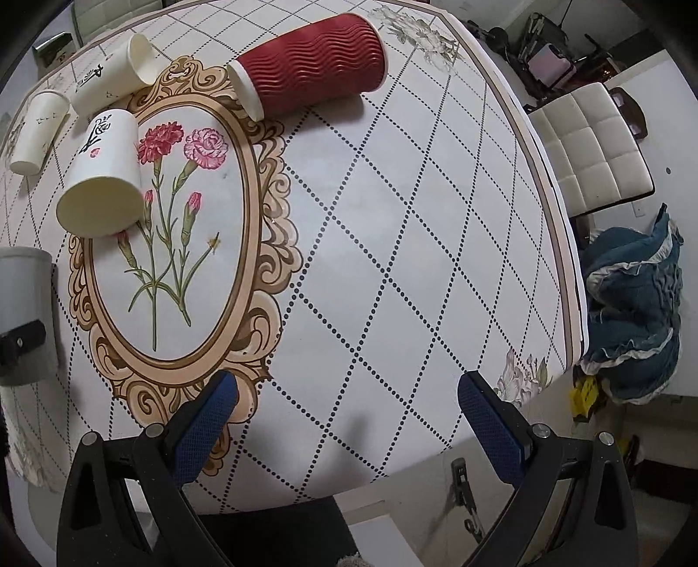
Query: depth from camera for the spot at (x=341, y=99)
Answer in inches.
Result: Close to 8.2in.
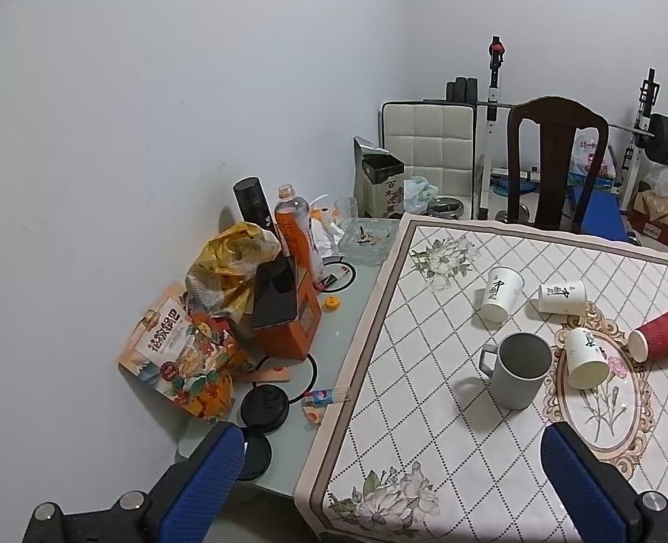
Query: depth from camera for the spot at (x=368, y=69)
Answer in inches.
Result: Close to 52.2in.
